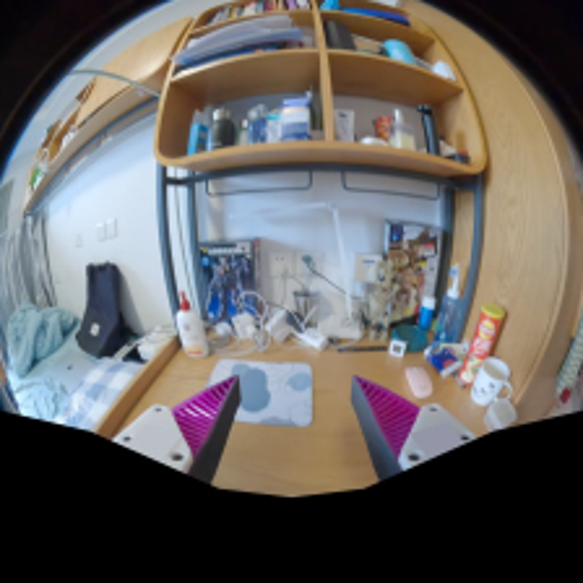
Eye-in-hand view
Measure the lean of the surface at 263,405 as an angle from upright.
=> 89 deg
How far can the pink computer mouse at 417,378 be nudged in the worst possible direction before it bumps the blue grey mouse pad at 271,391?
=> 241 millimetres
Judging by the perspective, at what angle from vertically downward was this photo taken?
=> 69 deg
